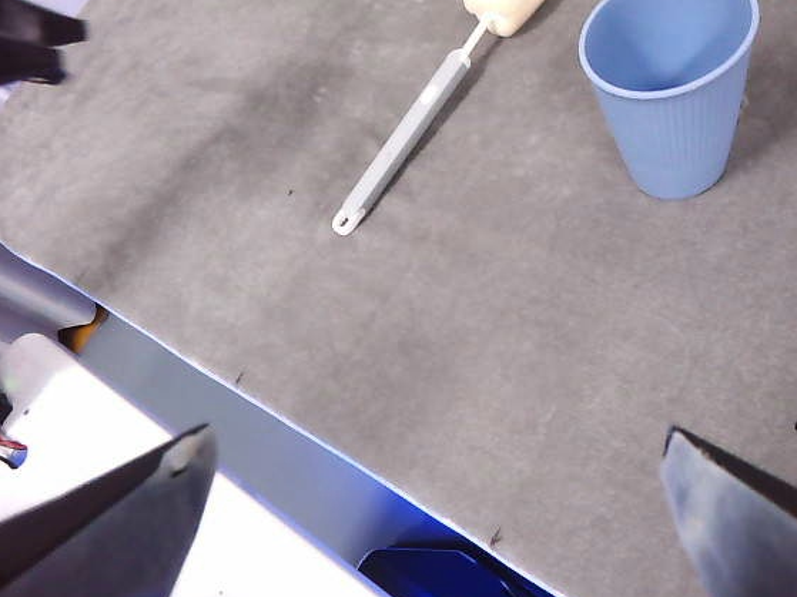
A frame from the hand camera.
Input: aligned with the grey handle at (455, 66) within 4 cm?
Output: No
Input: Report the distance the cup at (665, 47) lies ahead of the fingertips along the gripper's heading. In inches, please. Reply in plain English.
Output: To be level with the cup at (665, 47), the gripper must still advance 10.6 in.
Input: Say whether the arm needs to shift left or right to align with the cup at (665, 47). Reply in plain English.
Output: Relative to the gripper, the cup at (665, 47) is on the right.
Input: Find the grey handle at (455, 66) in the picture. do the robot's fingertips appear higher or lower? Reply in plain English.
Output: In the picture, the robot's fingertips appear lower than the grey handle at (455, 66).
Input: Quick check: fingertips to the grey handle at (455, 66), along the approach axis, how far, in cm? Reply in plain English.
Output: The axial distance from the jaws to the grey handle at (455, 66) is 40.3 cm.
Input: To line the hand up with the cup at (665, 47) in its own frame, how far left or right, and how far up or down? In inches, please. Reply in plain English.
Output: The sideways and vertical offset from the gripper's axis to the cup at (665, 47) is 4.8 in right and 3.2 in up.
